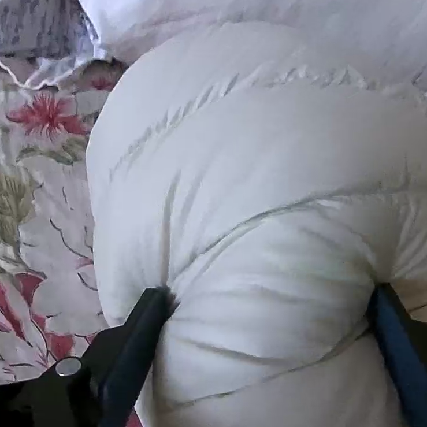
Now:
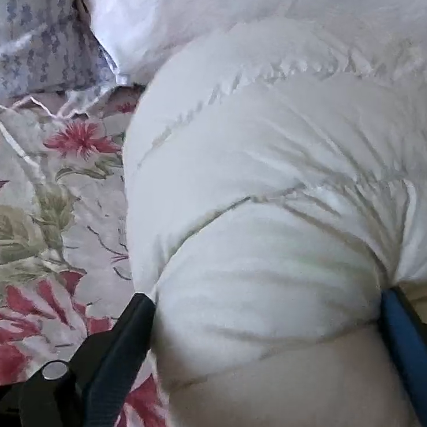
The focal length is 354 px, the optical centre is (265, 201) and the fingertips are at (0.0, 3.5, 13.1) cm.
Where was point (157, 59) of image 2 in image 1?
[144, 34]
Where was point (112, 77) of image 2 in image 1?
[90, 48]
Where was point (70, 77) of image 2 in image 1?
[44, 42]
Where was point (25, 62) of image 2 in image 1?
out of view
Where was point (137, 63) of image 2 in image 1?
[121, 36]
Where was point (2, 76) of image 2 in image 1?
out of view
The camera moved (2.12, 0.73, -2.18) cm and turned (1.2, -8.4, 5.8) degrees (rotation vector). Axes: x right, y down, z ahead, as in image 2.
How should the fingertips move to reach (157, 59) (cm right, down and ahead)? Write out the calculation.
Match in image 1: (144, 34)
Lens distortion: too large to triangulate
Depth by eye ≈ 24.6 cm
Right of the camera ≈ -8.2 cm
Down from the camera ≈ -10.8 cm
From the fingertips = (right, down, depth) - fingertips = (-8.2, -10.8, 24.6) - (0.0, 3.5, 13.1) = (-8.2, -14.3, 11.5) cm
If I closed now, would that point be between the fingertips? no
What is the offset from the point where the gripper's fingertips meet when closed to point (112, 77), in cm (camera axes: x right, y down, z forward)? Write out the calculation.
Match in image 1: (90, 48)
Lens distortion: too large to triangulate
Depth by eye ≈ 26.3 cm
Right of the camera ≈ -12.8 cm
Down from the camera ≈ -10.3 cm
From the fingertips = (right, down, depth) - fingertips = (-12.8, -10.3, 26.3) - (0.0, 3.5, 13.1) = (-12.8, -13.8, 13.2) cm
If I closed now, would that point be between the fingertips? no
